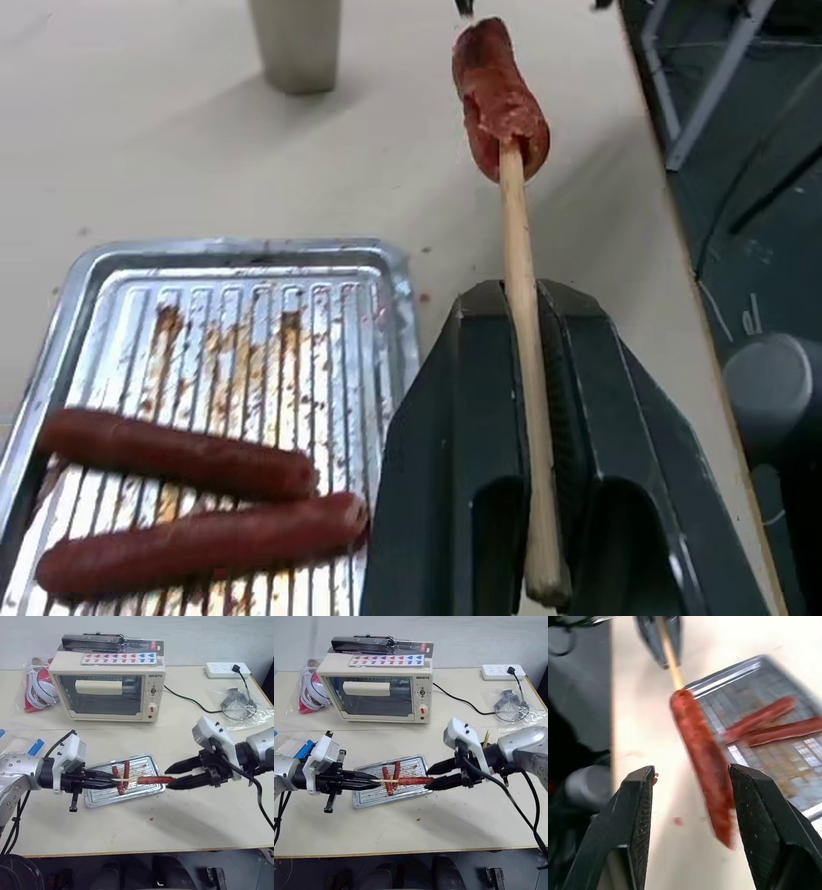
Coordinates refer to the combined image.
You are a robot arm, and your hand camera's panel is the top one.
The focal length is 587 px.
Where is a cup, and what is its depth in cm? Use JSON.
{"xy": [294, 8], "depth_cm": 31.6}
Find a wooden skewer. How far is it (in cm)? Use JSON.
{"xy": [518, 222], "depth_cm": 10.5}
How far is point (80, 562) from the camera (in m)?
0.165
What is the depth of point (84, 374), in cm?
21.2
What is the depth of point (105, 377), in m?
0.213
